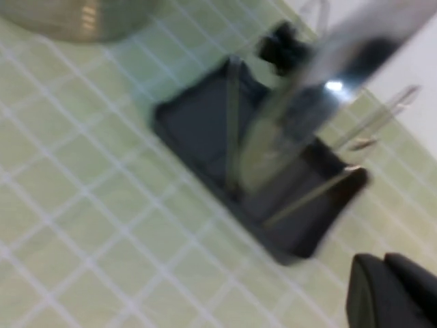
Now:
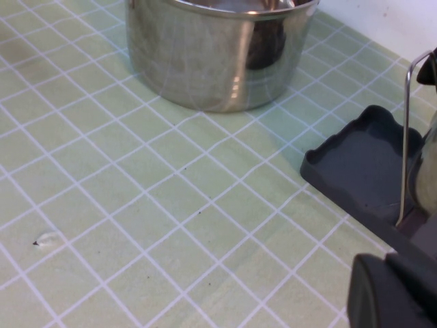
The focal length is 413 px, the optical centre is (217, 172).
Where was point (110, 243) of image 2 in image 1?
out of view
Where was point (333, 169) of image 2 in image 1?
[184, 121]
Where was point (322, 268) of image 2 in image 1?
[155, 225]
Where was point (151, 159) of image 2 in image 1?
out of view
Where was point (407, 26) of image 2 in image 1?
out of view
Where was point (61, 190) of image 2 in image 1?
out of view
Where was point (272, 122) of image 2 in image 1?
[127, 60]
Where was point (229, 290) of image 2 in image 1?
[55, 249]
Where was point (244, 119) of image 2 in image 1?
[95, 53]
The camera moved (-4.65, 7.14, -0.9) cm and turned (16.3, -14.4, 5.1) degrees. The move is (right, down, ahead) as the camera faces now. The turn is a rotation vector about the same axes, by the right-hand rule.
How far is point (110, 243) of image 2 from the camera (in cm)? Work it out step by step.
Same point in image 1: out of view, so can't triangulate
Depth by eye ≈ 35.5 cm
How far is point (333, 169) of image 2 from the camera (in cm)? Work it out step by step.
Same point in image 1: (184, 121)
Lens distortion: small
With the camera's turn undone = (184, 121) rotated by (-16.3, 14.4, -5.1) degrees = (290, 238)
Shift in y = 238 − 169 = 69 px
Pixels from centre = 238 − 172 = 66 px
Depth = (focal length × move down − pixels from centre × move ahead) / shift = (413 × 7.14 − 66 × (-0.9)) / 69 = (2948.82 − (-59.4)) / 69 = 3008.22 / 69 = 43.6 cm
